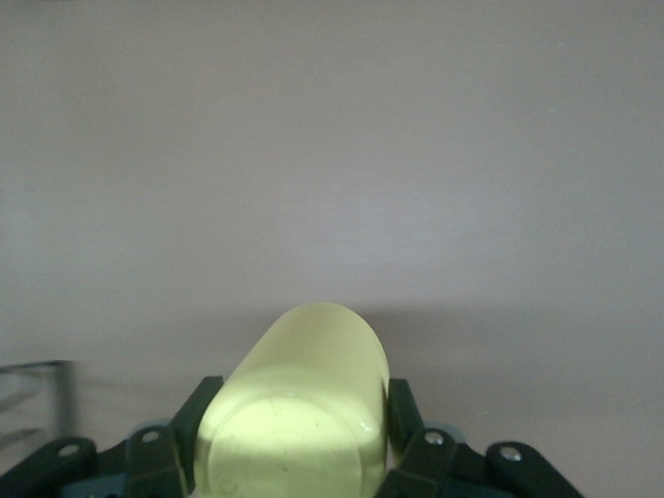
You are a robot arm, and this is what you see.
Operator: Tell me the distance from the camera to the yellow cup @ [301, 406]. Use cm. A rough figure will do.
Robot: About 12 centimeters from the camera.
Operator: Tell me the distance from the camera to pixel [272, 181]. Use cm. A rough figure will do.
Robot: About 33 centimeters from the camera.
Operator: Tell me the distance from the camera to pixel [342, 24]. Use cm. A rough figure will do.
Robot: About 34 centimeters from the camera.
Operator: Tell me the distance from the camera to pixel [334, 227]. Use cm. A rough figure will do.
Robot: About 33 centimeters from the camera.
